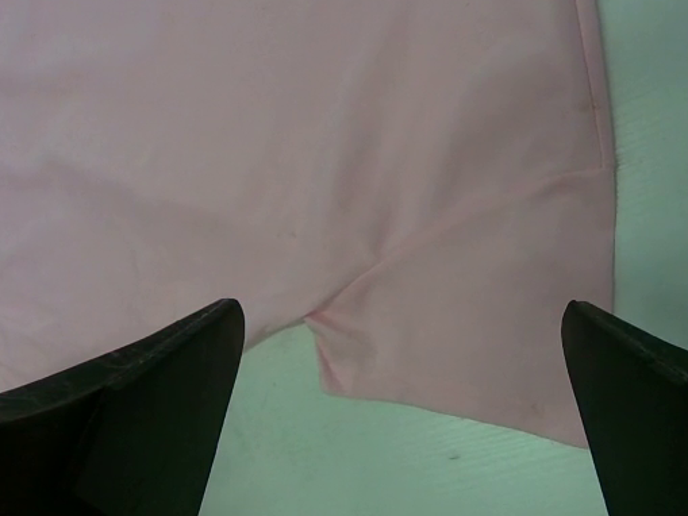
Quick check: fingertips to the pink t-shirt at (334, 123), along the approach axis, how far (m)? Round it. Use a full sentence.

Measured along the approach axis, the fingertips are short of the pink t-shirt at (334, 123) by 0.16 m.

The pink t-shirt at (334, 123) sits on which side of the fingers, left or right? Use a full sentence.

In the photo, the pink t-shirt at (334, 123) is found to the left of the gripper.

